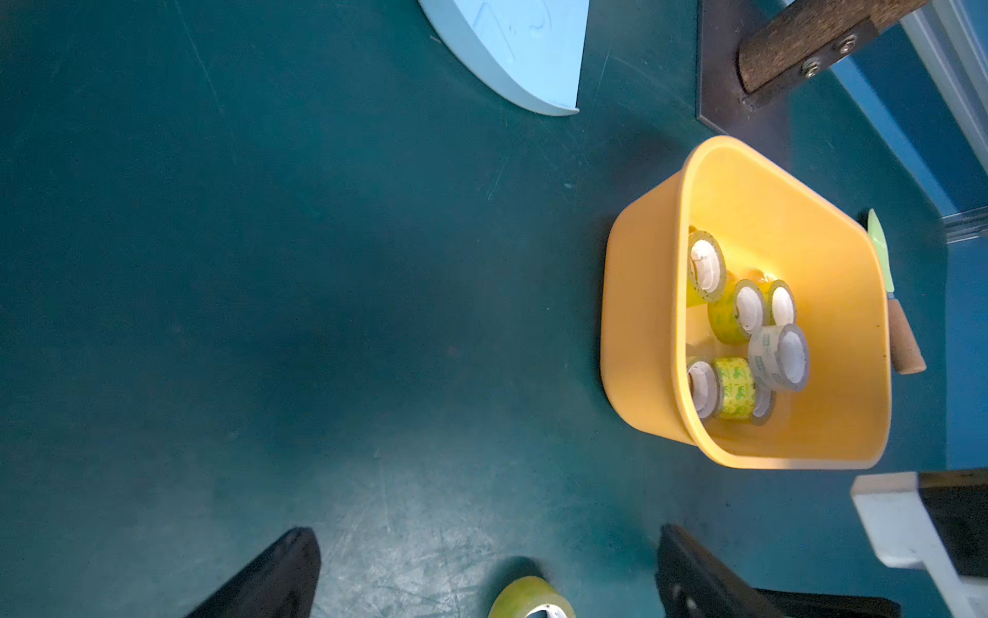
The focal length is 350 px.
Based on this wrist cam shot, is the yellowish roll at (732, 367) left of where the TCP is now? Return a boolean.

false

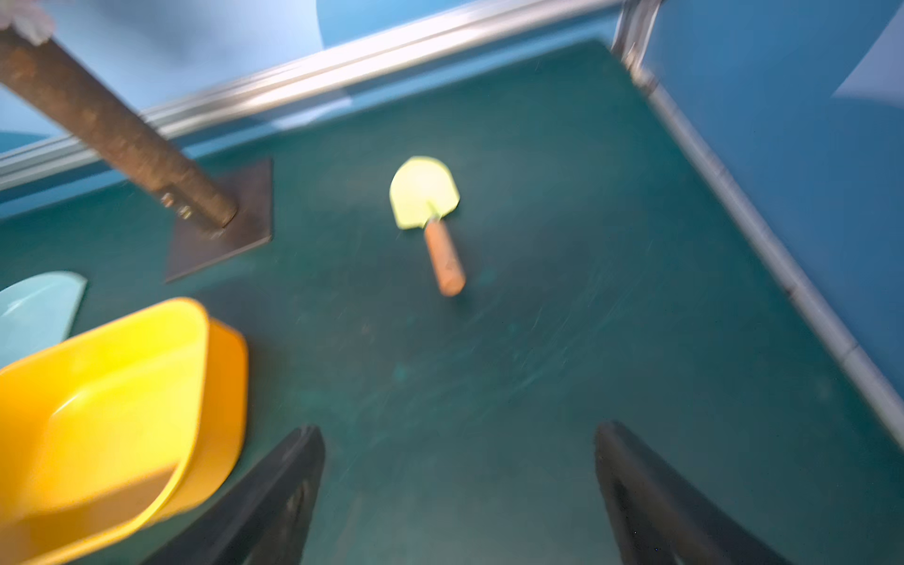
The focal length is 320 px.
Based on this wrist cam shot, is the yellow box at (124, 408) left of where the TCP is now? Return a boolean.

true

